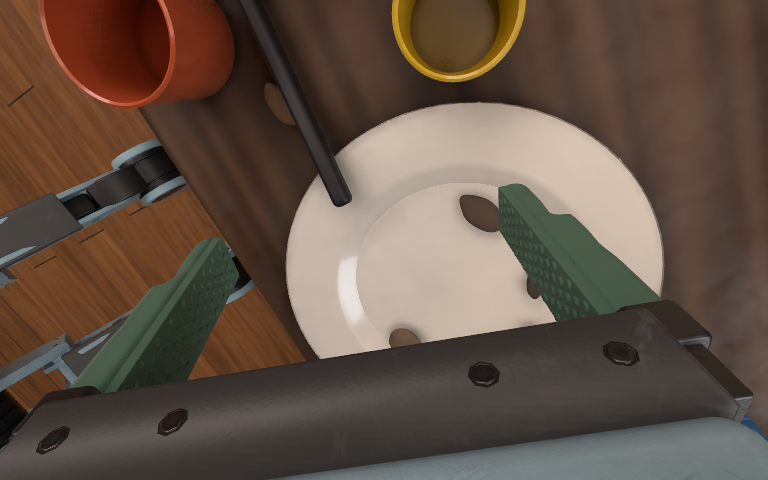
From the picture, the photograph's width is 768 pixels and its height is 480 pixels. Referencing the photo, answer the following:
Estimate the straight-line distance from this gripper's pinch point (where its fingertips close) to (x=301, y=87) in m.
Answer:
0.126

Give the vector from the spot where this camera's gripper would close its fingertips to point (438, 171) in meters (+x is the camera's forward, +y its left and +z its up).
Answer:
(0.089, -0.044, 0.041)

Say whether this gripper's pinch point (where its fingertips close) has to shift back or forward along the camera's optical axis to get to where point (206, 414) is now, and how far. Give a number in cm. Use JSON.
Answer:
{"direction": "back", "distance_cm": 9.2}

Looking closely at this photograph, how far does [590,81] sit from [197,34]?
0.731ft

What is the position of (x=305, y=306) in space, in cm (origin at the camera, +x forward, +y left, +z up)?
(29.4, 6.2, -5.2)

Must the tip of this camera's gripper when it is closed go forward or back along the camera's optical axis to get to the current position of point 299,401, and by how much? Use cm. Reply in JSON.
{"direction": "back", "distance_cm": 9.3}

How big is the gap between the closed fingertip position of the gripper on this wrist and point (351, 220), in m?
0.111

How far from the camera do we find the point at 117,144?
3.778ft

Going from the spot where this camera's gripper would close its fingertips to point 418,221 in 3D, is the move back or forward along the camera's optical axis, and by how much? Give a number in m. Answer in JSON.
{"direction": "forward", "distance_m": 0.113}

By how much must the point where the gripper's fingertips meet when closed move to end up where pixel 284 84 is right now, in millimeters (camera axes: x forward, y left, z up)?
(71, 50, 90)

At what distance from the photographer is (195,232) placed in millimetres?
1237

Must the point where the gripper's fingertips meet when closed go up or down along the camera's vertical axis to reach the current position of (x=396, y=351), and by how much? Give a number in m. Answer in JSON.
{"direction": "down", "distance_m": 0.022}

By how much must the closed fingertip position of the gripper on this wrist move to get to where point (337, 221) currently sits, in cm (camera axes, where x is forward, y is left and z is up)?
(11.0, 2.4, 1.0)

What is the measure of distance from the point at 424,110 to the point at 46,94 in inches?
55.71

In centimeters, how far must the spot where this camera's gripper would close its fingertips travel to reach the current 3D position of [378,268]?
13.5

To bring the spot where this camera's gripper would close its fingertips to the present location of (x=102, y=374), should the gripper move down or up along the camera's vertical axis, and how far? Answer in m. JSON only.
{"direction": "down", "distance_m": 0.036}

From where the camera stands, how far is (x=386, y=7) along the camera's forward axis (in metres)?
0.221

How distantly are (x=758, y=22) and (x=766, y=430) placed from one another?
0.998 ft

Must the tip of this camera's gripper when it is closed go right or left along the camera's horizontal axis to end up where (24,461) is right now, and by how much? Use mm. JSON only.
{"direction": "left", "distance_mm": 48}

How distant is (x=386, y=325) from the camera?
305 millimetres
